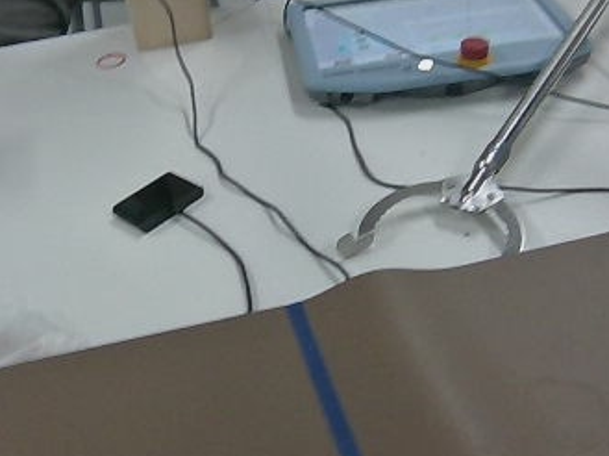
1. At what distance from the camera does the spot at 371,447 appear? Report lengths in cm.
The camera is 37.8 cm from the spot at 371,447.
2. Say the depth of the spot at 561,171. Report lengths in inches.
Approximately 23.6 in.
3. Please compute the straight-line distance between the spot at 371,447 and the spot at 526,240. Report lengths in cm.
approx 20.5 cm
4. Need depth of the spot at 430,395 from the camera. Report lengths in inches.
Somewhere near 15.4 in.
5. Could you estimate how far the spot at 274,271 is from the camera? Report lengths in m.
About 0.517 m.
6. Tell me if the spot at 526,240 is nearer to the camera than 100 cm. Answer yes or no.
yes
